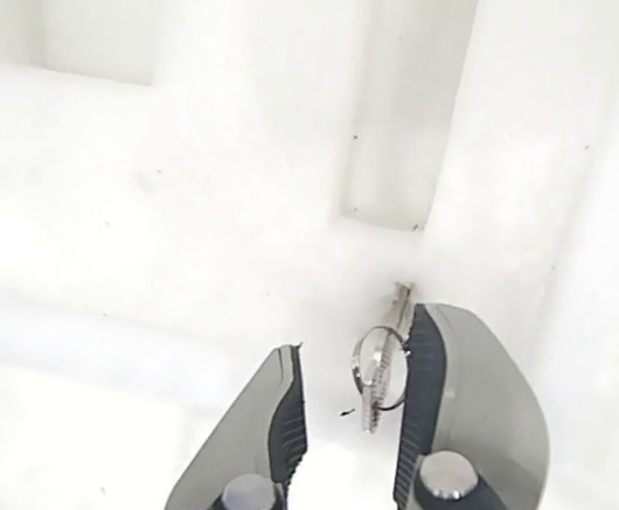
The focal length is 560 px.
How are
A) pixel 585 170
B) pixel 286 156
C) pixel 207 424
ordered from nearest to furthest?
1. pixel 585 170
2. pixel 286 156
3. pixel 207 424

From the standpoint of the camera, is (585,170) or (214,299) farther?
(214,299)

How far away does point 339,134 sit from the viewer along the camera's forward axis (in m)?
0.14

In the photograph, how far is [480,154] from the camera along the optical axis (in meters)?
0.13

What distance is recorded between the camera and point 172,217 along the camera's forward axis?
0.15 meters

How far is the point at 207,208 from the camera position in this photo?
153 millimetres

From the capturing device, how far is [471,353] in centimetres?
10.2

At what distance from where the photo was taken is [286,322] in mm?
153

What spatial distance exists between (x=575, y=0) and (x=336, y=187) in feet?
0.22

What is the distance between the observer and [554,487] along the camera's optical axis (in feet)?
0.58

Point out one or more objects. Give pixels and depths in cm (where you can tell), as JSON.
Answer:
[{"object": "small silver key", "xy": [381, 369]}, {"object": "foam tray", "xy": [238, 141], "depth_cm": 14.7}]

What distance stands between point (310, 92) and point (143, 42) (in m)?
0.04

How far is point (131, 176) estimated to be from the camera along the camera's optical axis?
15.6 cm

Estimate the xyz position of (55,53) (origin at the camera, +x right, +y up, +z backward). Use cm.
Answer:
(-6.5, 5.1, -15.5)

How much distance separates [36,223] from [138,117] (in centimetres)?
4.3

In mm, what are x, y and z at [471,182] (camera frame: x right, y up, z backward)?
(37, 17, -133)

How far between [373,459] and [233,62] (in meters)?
0.13

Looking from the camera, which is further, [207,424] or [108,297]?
[207,424]
